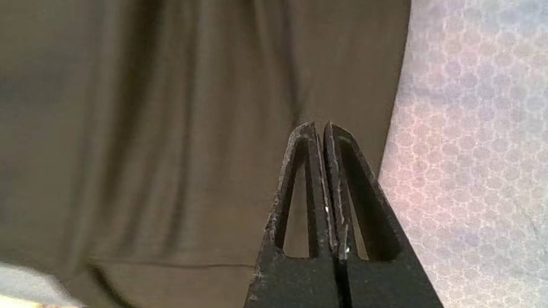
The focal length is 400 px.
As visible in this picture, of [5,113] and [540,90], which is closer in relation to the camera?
[540,90]

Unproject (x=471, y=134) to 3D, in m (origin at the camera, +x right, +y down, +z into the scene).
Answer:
(0.086, -0.008, 0.168)

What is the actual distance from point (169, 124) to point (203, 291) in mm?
96

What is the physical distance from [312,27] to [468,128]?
8.0 cm

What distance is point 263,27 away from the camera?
166mm

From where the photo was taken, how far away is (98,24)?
18.5 centimetres

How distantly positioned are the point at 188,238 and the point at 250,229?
0.120 feet

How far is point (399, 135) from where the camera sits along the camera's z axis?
177 millimetres

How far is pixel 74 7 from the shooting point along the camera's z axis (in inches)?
7.28

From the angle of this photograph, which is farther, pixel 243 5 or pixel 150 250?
pixel 150 250

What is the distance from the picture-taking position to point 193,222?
0.208m

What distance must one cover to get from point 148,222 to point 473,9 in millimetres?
188

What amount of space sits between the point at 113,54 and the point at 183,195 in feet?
0.251

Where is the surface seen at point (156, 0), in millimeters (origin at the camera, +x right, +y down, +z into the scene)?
(-52, -69, 175)

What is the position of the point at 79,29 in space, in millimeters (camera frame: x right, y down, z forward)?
(-92, -59, 188)

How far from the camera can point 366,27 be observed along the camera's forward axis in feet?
0.498

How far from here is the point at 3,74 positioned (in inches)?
7.99

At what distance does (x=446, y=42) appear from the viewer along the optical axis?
0.157 meters

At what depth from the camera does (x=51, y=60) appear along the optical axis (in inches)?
7.72

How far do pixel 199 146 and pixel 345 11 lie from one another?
3.64 inches
